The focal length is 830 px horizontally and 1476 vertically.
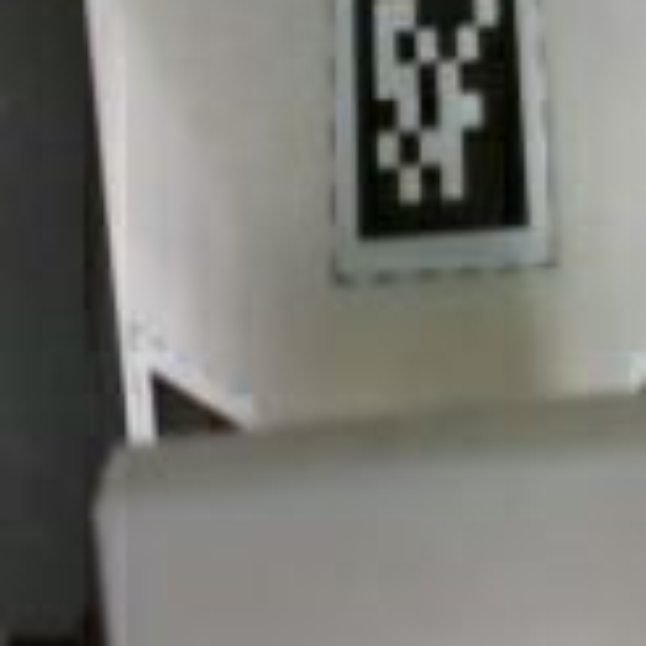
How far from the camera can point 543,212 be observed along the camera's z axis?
0.100m

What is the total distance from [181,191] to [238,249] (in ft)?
0.038

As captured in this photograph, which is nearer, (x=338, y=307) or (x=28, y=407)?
(x=338, y=307)

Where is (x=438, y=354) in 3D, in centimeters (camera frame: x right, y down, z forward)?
(1.3, 0.2, 9.1)

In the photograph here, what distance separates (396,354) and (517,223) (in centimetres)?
2.0

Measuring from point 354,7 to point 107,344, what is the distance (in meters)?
0.049

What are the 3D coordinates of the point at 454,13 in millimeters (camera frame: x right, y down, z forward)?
(16, -22, 100)

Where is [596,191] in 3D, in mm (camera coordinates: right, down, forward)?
(34, -9, 101)

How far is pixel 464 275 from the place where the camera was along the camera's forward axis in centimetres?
9.7

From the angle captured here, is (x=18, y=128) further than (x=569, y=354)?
Yes

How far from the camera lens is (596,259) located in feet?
0.323

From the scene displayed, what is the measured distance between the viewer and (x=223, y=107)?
10.6cm

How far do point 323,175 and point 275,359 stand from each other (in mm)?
19

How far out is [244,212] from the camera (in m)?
0.103

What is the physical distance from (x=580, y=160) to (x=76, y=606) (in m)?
0.087

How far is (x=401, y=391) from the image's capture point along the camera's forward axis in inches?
3.55

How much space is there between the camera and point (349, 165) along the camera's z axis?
10.3 centimetres

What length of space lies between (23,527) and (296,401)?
61mm

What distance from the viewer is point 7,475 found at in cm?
13.2

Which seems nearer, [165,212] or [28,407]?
[165,212]

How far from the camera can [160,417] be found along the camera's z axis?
0.095 meters
